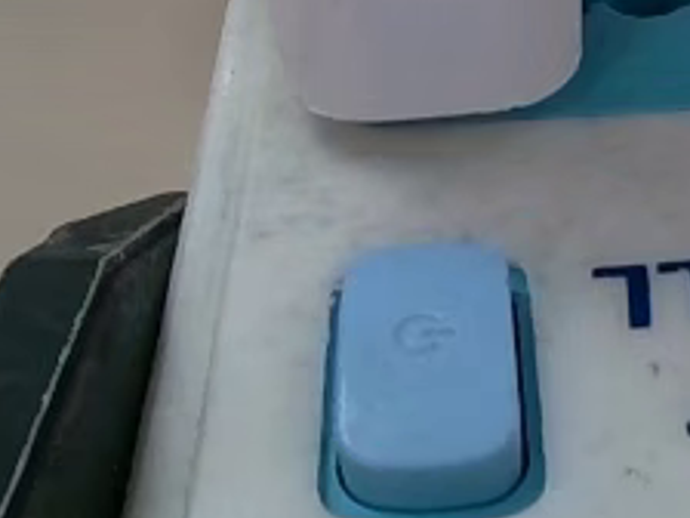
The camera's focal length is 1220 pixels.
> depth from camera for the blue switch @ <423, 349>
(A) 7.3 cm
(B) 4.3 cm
A
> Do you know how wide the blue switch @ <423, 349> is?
1.1 cm
